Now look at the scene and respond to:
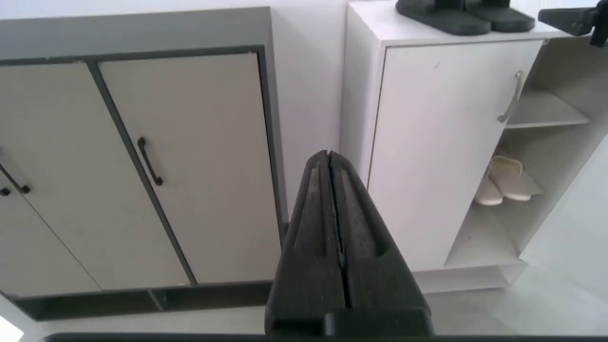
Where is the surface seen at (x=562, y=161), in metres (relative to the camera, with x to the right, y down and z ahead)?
(0.667, -0.034, 0.790)

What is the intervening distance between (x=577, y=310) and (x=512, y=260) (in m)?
0.301

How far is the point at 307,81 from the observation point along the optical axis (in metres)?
0.847

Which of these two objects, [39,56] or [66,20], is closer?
[39,56]

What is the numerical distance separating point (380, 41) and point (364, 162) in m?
0.242

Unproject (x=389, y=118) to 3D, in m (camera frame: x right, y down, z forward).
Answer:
(0.164, -0.108, 0.592)

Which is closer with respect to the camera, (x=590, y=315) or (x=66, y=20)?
(x=66, y=20)

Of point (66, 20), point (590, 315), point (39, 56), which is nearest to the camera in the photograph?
point (39, 56)

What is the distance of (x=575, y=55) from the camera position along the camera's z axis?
751 millimetres

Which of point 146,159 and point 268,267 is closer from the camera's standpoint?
point 146,159

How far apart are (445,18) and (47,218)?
916mm

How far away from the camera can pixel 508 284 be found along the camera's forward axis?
40.72 inches

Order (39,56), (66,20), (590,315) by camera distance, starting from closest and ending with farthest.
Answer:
(39,56) < (66,20) < (590,315)

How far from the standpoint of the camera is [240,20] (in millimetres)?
643

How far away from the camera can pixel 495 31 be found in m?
0.534

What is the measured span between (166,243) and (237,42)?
531 mm

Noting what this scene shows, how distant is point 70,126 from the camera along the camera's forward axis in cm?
55.0

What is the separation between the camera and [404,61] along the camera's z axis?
52.5 cm

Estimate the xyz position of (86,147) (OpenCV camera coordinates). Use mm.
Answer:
(-404, -52, 580)

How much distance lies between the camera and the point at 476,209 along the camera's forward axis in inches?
42.52

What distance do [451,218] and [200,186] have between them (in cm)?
61.7

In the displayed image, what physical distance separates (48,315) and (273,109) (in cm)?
105.7

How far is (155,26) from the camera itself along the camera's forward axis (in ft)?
2.041
